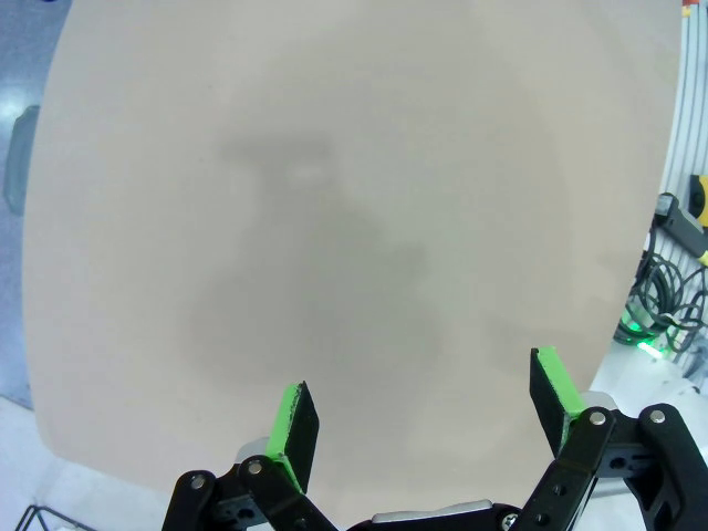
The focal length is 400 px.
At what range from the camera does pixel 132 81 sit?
0.259 m

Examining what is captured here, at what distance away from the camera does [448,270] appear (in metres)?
0.333

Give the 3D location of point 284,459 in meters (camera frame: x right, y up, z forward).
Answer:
(-0.018, -0.047, 0.092)

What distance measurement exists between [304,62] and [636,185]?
33.7 centimetres

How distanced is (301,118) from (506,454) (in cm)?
40.1

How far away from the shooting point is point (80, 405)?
327 mm

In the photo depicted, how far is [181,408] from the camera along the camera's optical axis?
339mm

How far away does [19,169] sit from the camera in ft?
2.289

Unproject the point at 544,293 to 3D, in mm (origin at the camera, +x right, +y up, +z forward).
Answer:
(178, -20, 351)

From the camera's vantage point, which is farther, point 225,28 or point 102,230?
point 102,230

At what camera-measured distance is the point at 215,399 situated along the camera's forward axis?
34.1 cm

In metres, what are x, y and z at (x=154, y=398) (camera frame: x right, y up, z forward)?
(-0.189, -0.119, 0.333)

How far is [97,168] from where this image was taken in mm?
274

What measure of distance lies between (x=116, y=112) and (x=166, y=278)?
144 mm

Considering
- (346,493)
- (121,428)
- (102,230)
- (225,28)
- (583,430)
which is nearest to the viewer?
(583,430)

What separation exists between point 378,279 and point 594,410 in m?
0.247

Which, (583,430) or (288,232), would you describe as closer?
(583,430)

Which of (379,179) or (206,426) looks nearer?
(379,179)

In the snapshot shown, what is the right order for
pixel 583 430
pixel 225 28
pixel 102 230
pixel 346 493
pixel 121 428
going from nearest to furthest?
pixel 583 430
pixel 225 28
pixel 102 230
pixel 121 428
pixel 346 493

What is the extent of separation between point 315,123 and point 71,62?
224 millimetres

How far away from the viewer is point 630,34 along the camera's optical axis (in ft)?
0.947

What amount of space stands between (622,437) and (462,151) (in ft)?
0.868

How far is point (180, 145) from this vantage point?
279 mm
